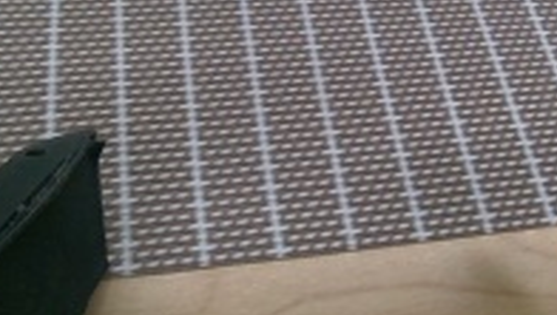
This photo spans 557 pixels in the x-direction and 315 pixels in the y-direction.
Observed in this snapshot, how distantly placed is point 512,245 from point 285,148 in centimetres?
4.5

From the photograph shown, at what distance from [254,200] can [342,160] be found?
0.018 meters

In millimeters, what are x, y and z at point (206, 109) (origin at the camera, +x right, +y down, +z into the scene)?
(-14, -9, 119)

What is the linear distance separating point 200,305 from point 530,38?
0.090 m

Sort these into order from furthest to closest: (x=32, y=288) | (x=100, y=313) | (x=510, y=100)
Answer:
(x=510, y=100) > (x=100, y=313) > (x=32, y=288)

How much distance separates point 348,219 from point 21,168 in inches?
2.22

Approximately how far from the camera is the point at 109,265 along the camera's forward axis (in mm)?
105

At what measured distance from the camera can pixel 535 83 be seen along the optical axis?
12.8 centimetres

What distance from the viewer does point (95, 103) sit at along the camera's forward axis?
11.7cm

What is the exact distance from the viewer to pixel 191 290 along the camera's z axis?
0.104m

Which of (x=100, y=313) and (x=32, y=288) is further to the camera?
(x=100, y=313)

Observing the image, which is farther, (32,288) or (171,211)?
(171,211)

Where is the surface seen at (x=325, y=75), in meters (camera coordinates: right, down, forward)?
(0.009, -0.017, 0.124)

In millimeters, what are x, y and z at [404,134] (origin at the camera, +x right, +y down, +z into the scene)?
(25, -5, 120)

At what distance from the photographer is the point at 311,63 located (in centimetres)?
12.5

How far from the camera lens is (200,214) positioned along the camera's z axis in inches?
4.32

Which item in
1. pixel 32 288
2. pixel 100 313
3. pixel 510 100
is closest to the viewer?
pixel 32 288

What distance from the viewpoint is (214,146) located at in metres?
0.116

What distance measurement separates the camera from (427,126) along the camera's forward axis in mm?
121

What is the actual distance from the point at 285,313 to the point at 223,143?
0.109 ft

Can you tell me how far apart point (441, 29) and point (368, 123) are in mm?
30

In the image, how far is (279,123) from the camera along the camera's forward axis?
0.119m
